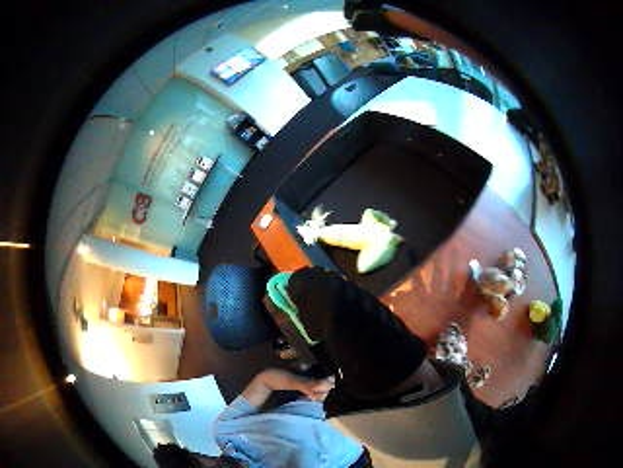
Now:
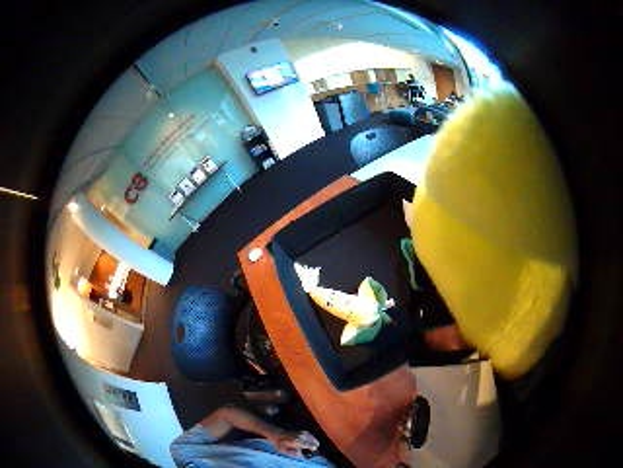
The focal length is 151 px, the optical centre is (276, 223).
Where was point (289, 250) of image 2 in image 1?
[294, 206]
